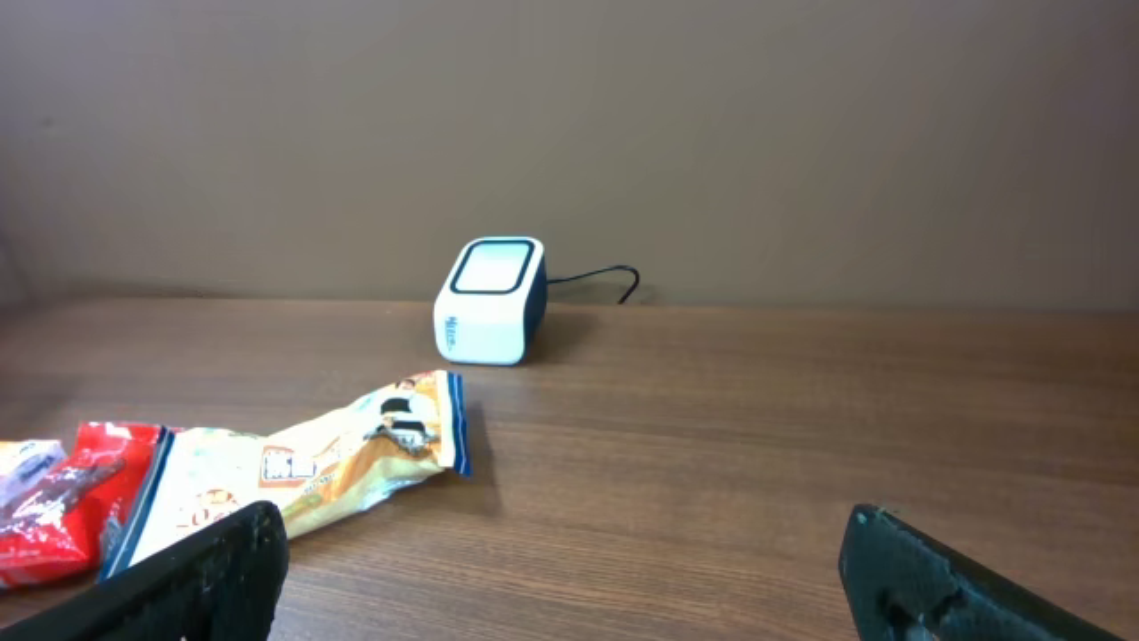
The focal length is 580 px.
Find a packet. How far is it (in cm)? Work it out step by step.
Position in the image: (330, 465)
Opposite edges: (138, 508), (465, 429)
Size in the image = sqrt((465 - 138)**2 + (508 - 429)**2) = 336 px
Physical size ~ 20.6 cm
Depth = focal length * physical size / size in the image = 580 * 20.6 / 336 = 35.6 cm
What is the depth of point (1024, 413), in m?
0.404
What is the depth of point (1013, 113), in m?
0.485
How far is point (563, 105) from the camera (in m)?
0.575
